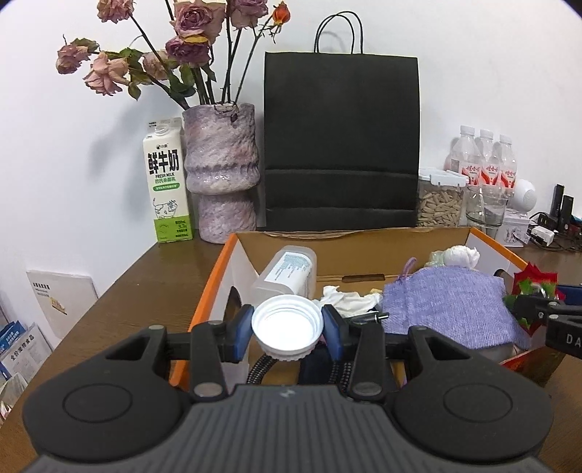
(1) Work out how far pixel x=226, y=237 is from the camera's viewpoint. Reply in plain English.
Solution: 46.7 cm from the camera.
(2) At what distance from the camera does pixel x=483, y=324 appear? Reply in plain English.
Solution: Maybe 16.2 cm.
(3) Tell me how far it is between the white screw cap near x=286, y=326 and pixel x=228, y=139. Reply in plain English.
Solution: Somewhere around 34.2 cm.
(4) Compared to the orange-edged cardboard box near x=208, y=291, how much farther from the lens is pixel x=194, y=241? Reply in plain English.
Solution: Pixel x=194, y=241 is 29.0 cm farther back.
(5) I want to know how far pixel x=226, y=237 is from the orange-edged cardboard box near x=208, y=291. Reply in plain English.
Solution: Estimated: 27.4 cm.
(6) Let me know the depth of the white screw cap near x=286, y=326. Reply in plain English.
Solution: Approximately 14.0 cm.
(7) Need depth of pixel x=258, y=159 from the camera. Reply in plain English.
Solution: Depth: 45.0 cm.
